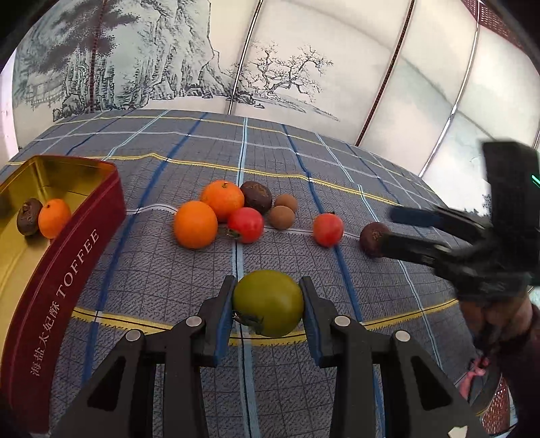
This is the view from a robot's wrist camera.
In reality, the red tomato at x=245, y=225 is 0.027 meters wide.
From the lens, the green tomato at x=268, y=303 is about 0.091 meters away.
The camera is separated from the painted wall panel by 0.500 meters.
